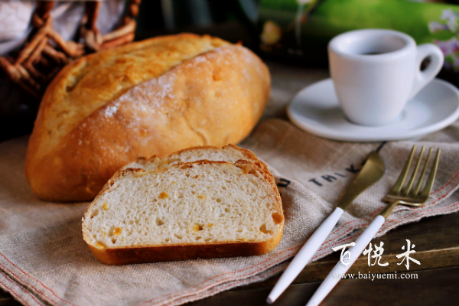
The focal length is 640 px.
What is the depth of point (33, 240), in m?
0.408
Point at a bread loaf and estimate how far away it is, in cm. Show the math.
Pixel: (140, 110)
Endpoints: (27, 154), (262, 62)
Size in the image = √((262 - 27)² + (154 - 62)²) = 252 px
Actual size ≈ 17.8 cm
Distance from the camera = focal length × actual size / size in the image = 640 × 17.8 / 252 = 45.2 cm
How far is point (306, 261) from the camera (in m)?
0.362
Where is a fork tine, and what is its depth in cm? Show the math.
Pixel: (431, 177)
Endpoints: (424, 196), (439, 149)
Size in the image = √((439 - 424)² + (196 - 149)²) = 49 px
Actual size ≈ 3.3 cm
Distance from the camera = focal length × actual size / size in the image = 640 × 3.3 / 49 = 43.1 cm
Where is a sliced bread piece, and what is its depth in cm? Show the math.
Pixel: (185, 214)
Endpoints: (83, 223), (280, 203)
Size in the image = √((280 - 83)² + (223 - 203)²) = 198 px
Actual size ≈ 12.0 cm
Distance from the camera = focal length × actual size / size in the image = 640 × 12.0 / 198 = 38.8 cm
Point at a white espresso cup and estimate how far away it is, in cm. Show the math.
Pixel: (379, 73)
Endpoints: (334, 84), (443, 56)
Size in the image = √((443 - 334)² + (84 - 56)²) = 113 px
Actual size ≈ 8.5 cm
Distance from the camera = focal length × actual size / size in the image = 640 × 8.5 / 113 = 48.1 cm
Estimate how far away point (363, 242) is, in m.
0.373
